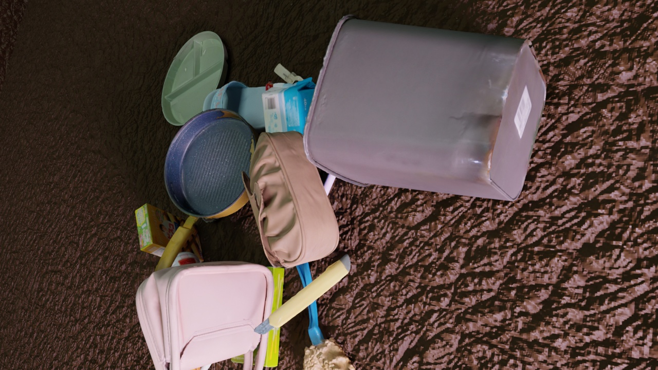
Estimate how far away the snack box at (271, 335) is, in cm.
78.1
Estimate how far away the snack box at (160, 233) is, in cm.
89.4
